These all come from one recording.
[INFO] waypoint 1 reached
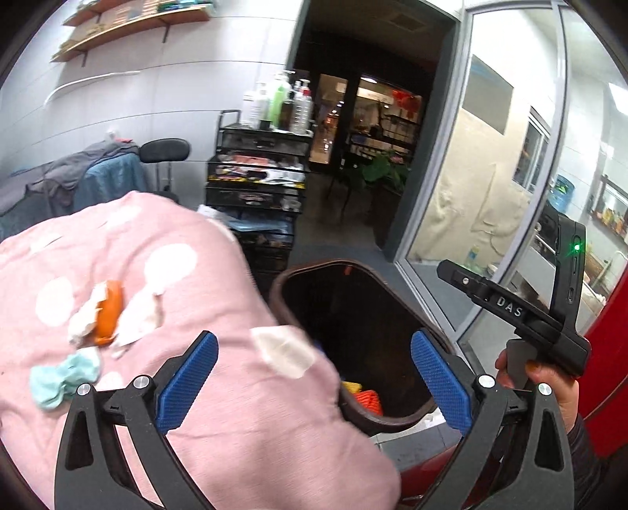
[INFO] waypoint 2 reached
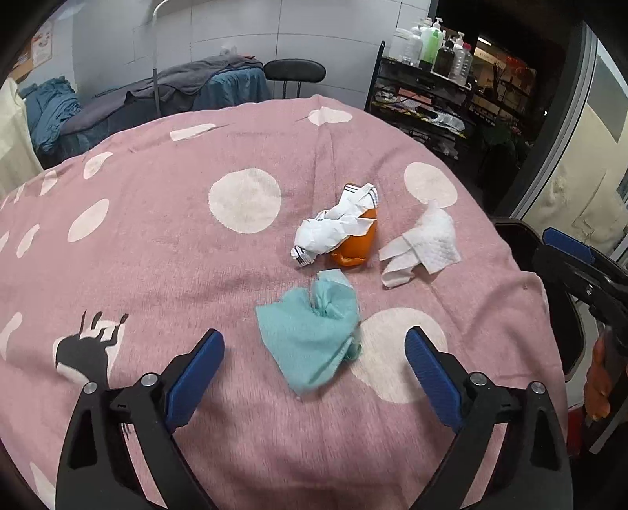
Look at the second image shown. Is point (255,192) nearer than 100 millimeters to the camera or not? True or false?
False

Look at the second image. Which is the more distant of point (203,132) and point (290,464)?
Of point (203,132) and point (290,464), the more remote from the camera is point (203,132).

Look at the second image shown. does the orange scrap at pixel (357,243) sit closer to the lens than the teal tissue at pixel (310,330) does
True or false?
False

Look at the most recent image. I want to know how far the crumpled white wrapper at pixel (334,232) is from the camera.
Measured from the camera, the crumpled white wrapper at pixel (334,232) is 183 millimeters away.

